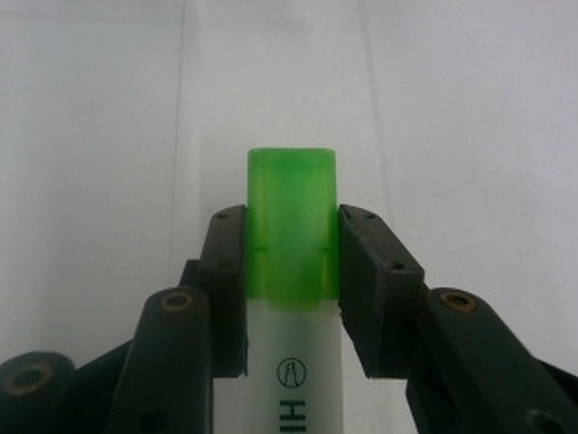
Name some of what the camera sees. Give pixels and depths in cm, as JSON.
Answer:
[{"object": "white barrel", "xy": [293, 371], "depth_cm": 8.2}, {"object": "green cap", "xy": [291, 226], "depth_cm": 9.1}]

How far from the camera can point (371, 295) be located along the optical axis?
2.96 inches

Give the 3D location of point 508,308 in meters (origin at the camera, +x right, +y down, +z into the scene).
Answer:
(0.088, 0.037, 0.165)

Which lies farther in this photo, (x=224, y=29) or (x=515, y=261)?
(x=224, y=29)

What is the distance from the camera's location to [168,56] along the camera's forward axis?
183 mm

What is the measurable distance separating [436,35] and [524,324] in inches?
5.76

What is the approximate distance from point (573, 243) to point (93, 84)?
0.225 m

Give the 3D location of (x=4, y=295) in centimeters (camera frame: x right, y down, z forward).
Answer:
(-10.8, 3.0, 13.9)

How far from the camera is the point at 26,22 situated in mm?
178

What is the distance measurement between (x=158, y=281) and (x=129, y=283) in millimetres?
11

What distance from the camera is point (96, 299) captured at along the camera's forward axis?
143 millimetres

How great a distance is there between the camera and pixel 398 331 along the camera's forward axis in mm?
75

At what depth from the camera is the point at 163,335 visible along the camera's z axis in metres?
0.060

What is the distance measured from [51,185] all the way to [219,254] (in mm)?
117

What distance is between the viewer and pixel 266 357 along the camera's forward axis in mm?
83

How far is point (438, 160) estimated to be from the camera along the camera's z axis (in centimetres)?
18.5

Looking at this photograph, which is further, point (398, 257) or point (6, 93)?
point (6, 93)

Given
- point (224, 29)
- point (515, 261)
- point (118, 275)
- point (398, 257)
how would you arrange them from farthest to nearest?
point (224, 29) > point (515, 261) > point (118, 275) > point (398, 257)
